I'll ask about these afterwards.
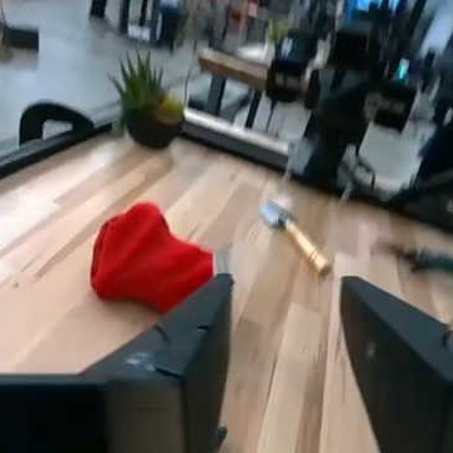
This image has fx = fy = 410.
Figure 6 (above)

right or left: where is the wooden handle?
right
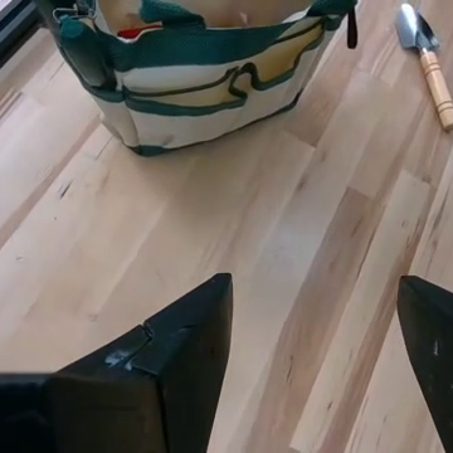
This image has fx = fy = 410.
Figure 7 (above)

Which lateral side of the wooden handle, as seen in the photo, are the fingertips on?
left
